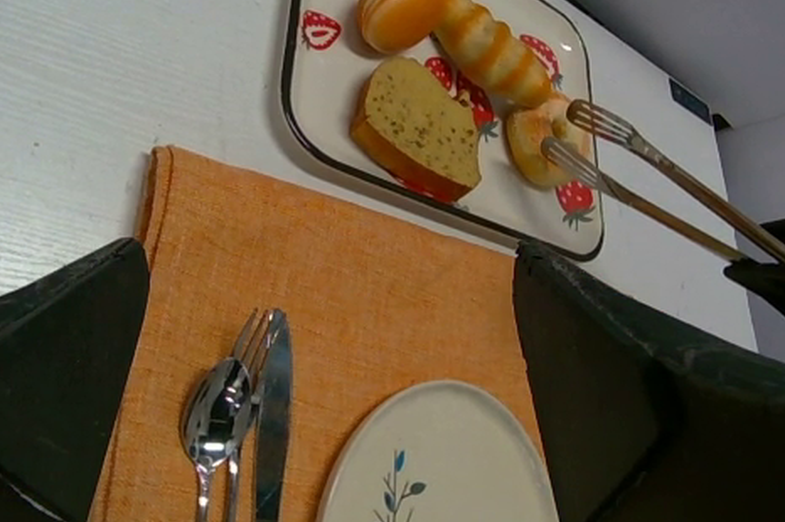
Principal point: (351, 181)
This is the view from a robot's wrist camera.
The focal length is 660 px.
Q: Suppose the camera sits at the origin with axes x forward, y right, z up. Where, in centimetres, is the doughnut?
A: 55.9, 15.5, 2.9
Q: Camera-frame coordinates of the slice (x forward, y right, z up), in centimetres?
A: 47.1, 4.8, 3.9
